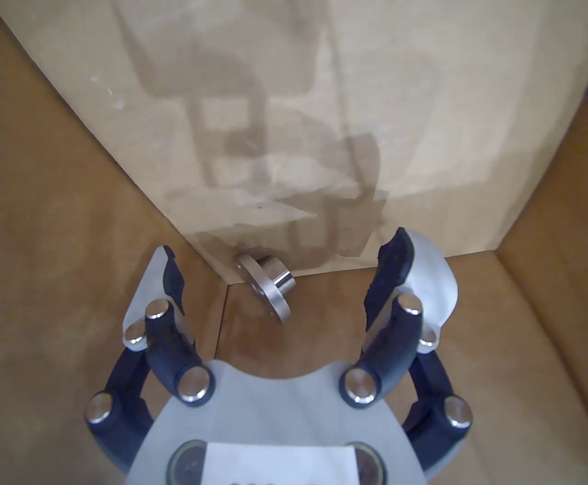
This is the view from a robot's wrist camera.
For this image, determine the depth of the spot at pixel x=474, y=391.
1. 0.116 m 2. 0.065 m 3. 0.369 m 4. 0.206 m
1.
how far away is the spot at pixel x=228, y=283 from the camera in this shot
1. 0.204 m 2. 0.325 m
1.
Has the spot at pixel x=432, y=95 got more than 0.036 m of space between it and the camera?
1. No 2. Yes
2.
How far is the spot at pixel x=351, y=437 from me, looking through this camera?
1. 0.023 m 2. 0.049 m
2.
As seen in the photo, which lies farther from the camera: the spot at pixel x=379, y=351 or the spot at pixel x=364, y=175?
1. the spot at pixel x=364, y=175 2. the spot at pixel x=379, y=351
1.
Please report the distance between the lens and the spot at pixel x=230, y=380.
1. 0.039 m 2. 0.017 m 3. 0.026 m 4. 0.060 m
4.
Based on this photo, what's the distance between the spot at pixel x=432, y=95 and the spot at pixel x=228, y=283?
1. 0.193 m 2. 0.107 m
1.
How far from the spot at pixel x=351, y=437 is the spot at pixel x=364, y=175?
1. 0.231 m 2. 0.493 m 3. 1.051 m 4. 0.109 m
4.
